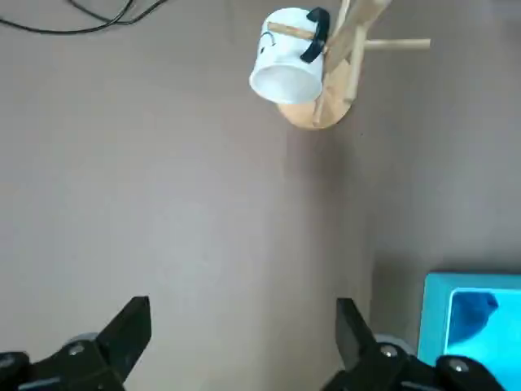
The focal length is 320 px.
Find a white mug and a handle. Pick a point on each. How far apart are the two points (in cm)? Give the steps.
White mug: at (286, 75), depth ≈ 37.8 cm
Handle: at (319, 15), depth ≈ 35.7 cm
Offset in the image plane ≈ 7.0 cm
Depth offset = 37.8 − 35.7 = 2.1 cm
Total distance = √(offset in the image plane² + depth offset²) = √(7.0² + 2.1²) = 7.3 cm
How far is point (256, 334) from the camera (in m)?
0.65
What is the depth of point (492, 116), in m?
0.59
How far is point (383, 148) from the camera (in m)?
0.60
